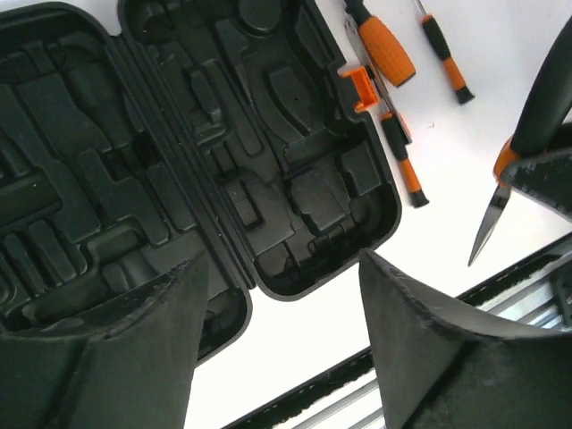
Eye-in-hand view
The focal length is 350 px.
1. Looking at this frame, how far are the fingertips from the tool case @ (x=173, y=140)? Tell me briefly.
The fingertips are 14.2 centimeters from the tool case @ (x=173, y=140).
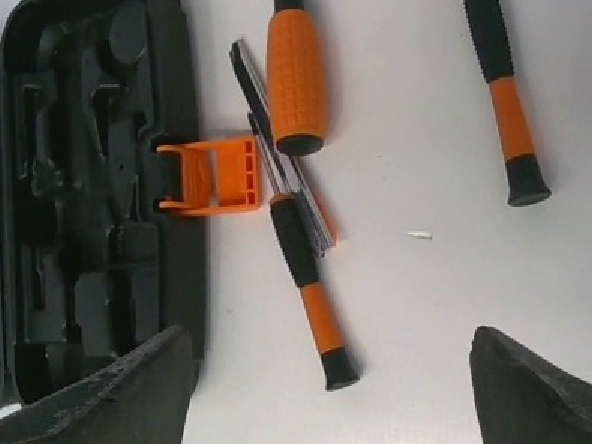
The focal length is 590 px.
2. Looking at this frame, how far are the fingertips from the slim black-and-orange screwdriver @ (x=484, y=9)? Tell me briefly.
The fingertips are 15.2 centimeters from the slim black-and-orange screwdriver @ (x=484, y=9).
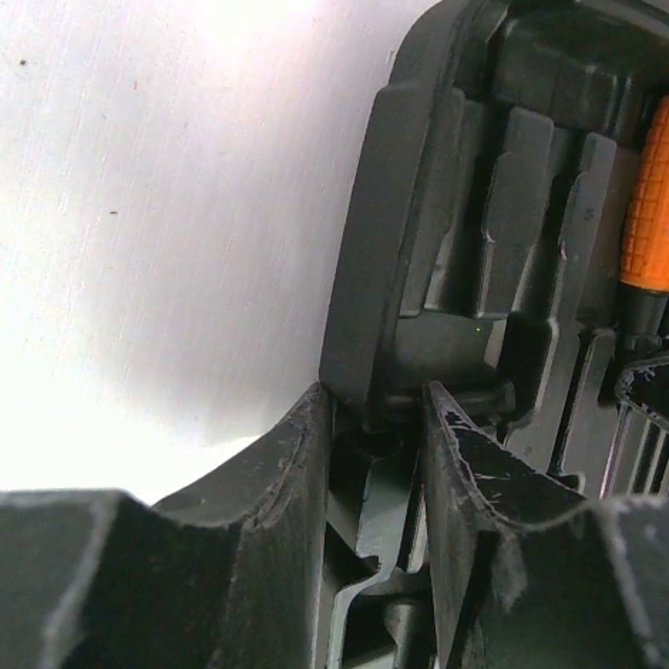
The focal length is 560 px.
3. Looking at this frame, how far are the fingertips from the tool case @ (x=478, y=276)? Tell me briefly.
The fingertips are 4.2 centimeters from the tool case @ (x=478, y=276).
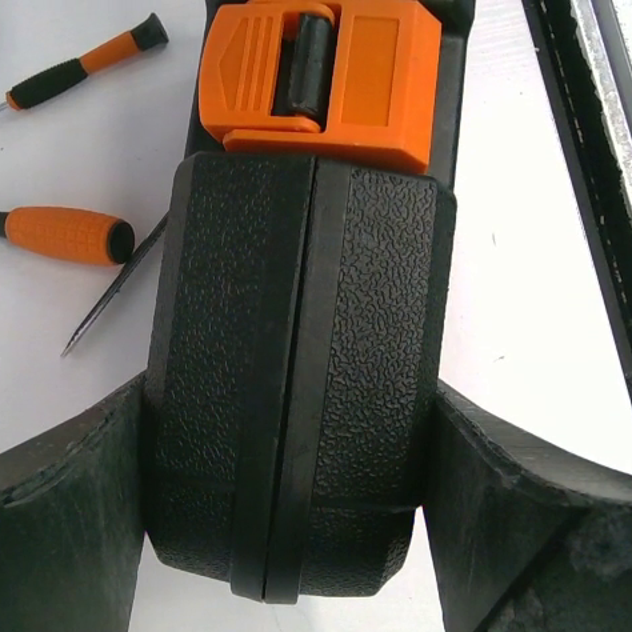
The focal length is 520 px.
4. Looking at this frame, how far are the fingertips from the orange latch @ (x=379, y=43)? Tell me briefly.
The fingertips are 9.0 centimeters from the orange latch.
